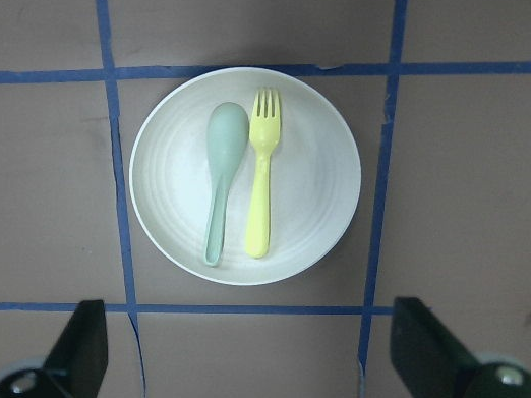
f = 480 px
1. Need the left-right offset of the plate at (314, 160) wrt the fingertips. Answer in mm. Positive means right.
+73
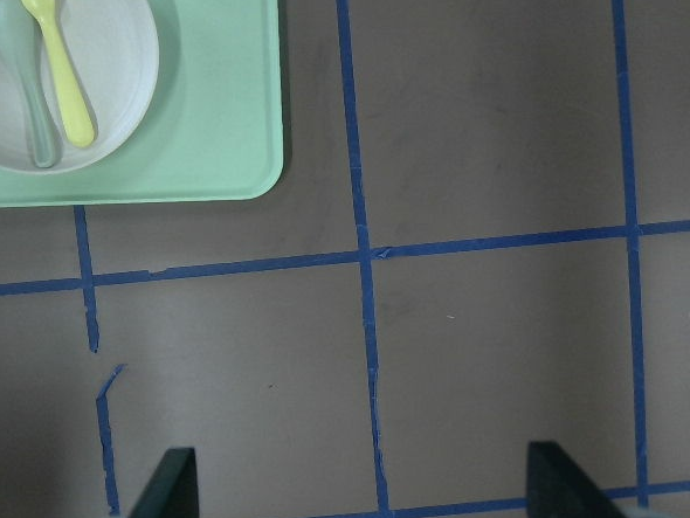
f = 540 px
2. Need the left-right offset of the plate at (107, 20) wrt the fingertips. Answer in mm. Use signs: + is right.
-194
